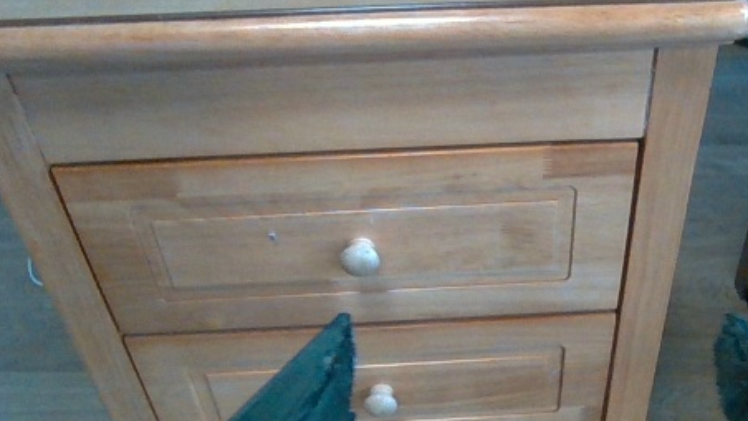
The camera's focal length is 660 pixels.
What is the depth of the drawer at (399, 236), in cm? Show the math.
Real size ~ 36.3 cm
Edge pixels: (86, 250), (625, 227)
Size in the image = sqrt((625 - 86)**2 + (250 - 227)**2) = 539 px
Distance from the camera = focal length * real size / size in the image = 660 * 36.3 / 539 = 44.4 cm
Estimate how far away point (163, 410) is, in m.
0.529
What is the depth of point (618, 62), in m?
0.386
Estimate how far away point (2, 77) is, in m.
0.368
